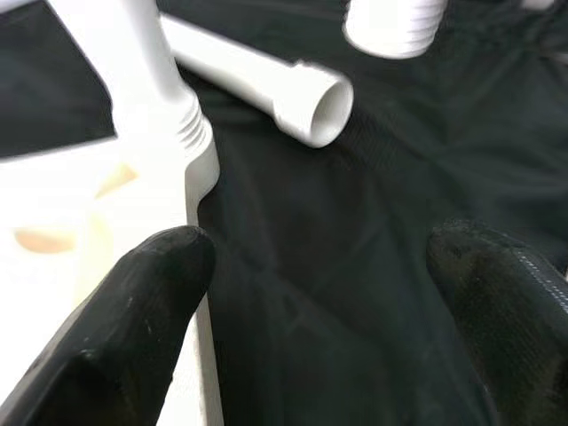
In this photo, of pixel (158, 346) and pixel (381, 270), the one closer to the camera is pixel (158, 346).
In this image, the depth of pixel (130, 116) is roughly 7.5 inches.
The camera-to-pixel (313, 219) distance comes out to 9.3 inches.
